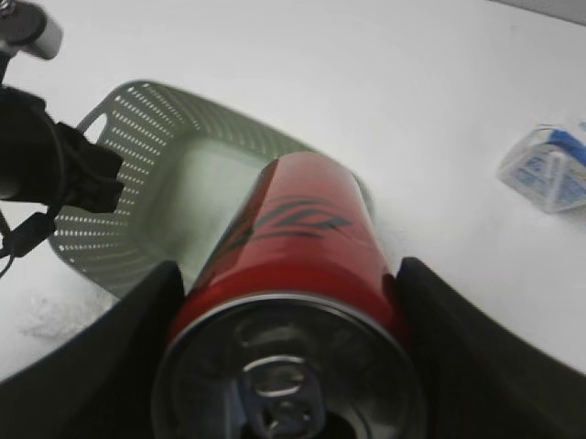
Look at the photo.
the surface at (87, 379) depth estimate	0.068 m
the surface at (253, 399) depth estimate	0.093 m
far object the surface at (200, 46) vs the cola located at (293, 275)	the surface at (200, 46)
distance camera to the surface at (51, 110)	0.486 m
spatial distance the cola located at (293, 275) to the surface at (253, 399)	0.027 m
